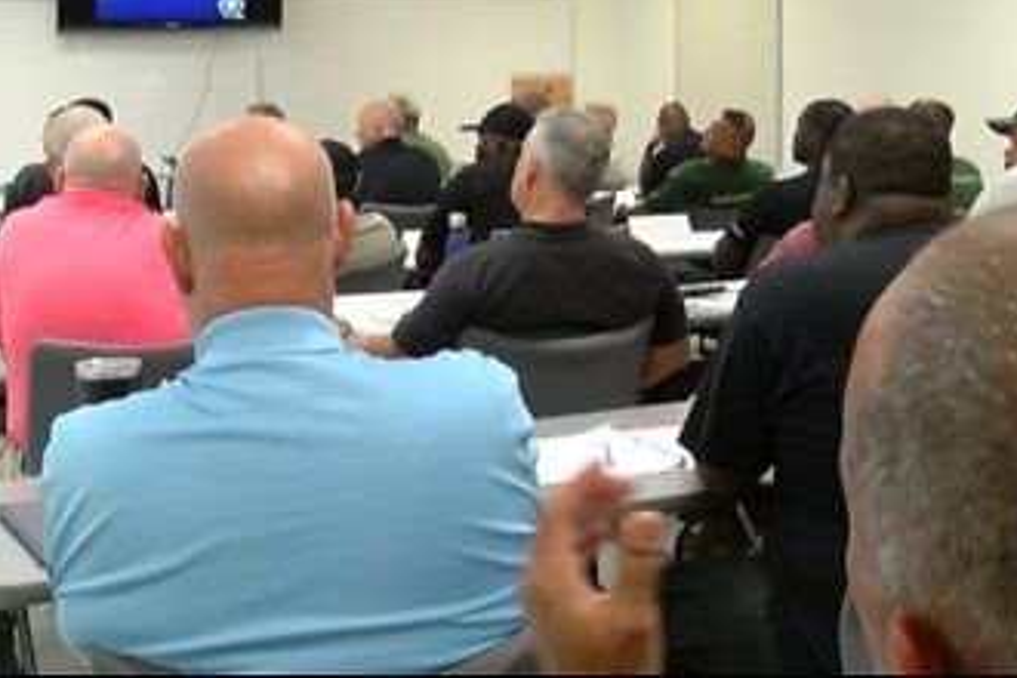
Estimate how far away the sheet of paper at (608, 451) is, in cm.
250.0
